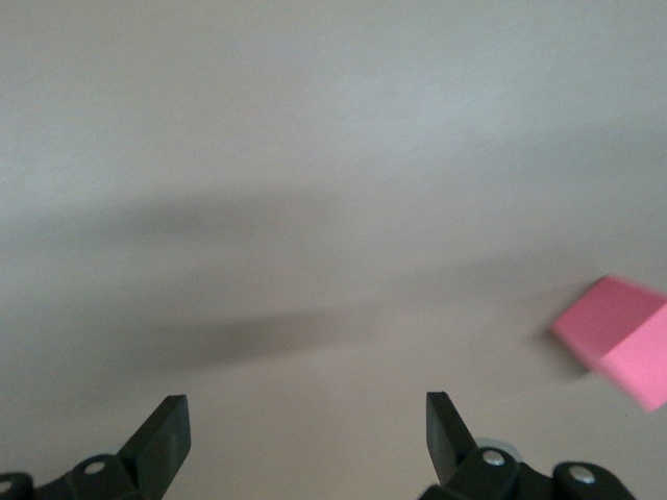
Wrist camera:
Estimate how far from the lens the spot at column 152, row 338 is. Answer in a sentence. The spot at column 152, row 338 is at a depth of 29.9 centimeters.
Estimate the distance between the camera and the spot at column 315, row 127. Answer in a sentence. The camera depth at the spot at column 315, row 127 is 27.4 centimeters.
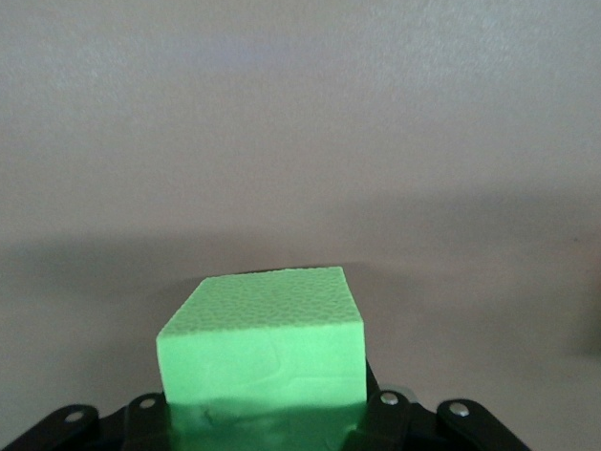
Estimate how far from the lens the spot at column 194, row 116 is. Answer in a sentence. The spot at column 194, row 116 is at a depth of 16.4 centimeters.
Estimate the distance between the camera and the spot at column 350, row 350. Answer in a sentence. The camera depth at the spot at column 350, row 350 is 10.8 centimeters.
